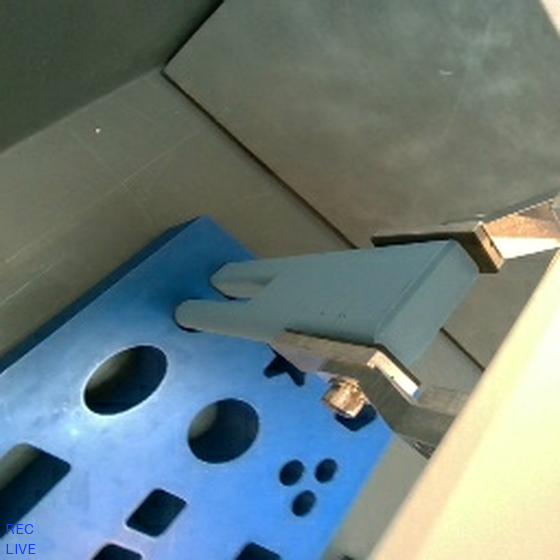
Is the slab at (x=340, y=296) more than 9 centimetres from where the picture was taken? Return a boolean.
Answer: true
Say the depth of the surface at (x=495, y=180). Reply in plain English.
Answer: That's 32.8 centimetres.
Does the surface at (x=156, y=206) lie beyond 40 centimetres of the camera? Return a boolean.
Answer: false
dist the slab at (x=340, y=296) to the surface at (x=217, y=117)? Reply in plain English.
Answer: About 23.5 centimetres, straight-line.
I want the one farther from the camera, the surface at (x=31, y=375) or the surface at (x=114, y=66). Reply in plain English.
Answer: Probably the surface at (x=114, y=66).
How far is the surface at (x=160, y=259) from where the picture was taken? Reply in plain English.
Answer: 23.1 centimetres from the camera.
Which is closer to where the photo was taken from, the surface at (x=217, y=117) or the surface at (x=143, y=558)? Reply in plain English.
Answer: The surface at (x=143, y=558) is closer.
